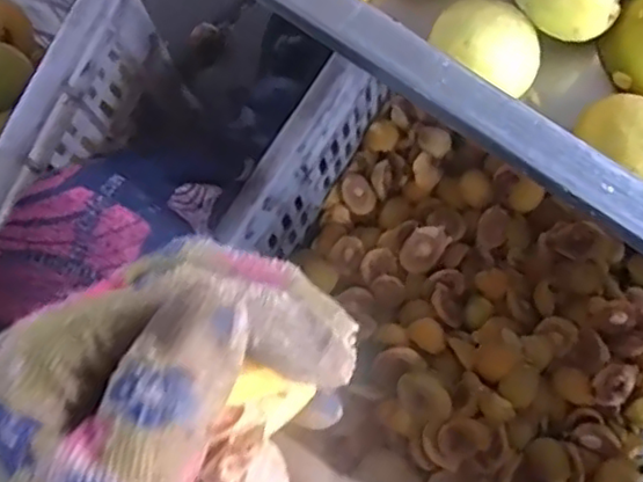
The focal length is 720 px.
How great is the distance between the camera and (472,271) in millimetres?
592

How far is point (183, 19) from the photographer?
2.736 feet

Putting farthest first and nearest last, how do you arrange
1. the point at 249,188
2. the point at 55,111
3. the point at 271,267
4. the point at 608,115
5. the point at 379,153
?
the point at 379,153 → the point at 55,111 → the point at 249,188 → the point at 608,115 → the point at 271,267

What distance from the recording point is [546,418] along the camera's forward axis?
527 mm

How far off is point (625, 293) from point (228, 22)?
55.1 cm

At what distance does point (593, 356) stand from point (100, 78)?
43.4 cm

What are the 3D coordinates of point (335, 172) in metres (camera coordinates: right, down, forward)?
(0.012, -0.057, 0.598)

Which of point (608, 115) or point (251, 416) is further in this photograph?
point (608, 115)

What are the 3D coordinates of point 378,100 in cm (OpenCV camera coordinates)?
(4.9, -12.0, 61.7)

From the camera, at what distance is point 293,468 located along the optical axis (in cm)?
23.0

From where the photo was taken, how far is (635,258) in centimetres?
56.3

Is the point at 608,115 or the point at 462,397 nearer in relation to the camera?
the point at 608,115

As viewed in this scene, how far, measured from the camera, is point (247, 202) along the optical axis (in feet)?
1.614

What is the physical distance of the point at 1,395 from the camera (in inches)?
7.08

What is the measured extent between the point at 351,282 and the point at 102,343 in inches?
16.69

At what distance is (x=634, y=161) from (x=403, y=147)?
1.045 feet

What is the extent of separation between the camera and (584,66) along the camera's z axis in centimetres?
38.9

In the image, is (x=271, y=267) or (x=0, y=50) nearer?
(x=271, y=267)

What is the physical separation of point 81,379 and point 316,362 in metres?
0.056

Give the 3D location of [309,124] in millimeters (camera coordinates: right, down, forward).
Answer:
(-7, -81, 506)

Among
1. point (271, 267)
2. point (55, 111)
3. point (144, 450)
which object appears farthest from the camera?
point (55, 111)

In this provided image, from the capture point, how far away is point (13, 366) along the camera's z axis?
0.593 feet

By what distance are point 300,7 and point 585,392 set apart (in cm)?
34.2
